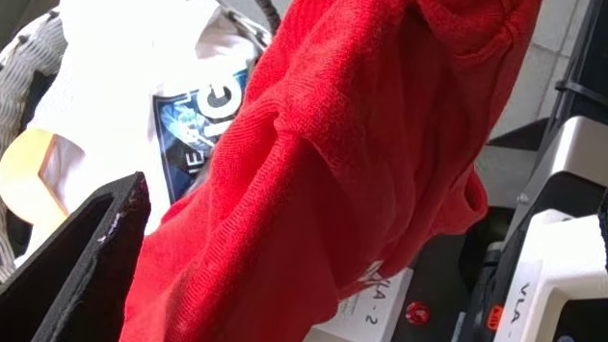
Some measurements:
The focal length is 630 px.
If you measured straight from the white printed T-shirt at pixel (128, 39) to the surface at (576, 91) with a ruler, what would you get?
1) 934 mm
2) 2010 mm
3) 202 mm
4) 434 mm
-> 4
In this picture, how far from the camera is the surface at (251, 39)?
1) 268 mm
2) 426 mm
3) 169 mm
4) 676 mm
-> 4
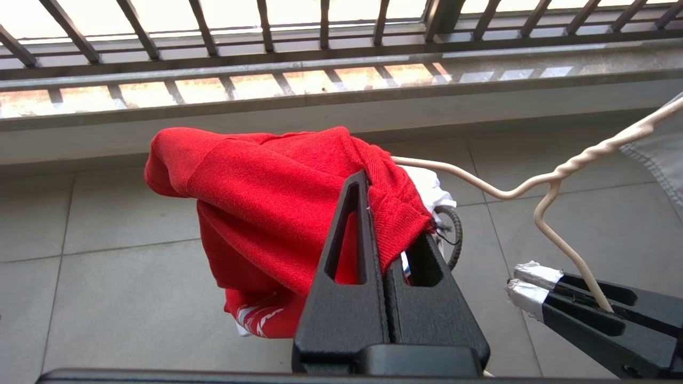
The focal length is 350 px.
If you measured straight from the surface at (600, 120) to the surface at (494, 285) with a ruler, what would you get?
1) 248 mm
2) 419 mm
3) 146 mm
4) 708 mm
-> 4
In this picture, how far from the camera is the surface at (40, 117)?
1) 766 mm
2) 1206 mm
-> 1
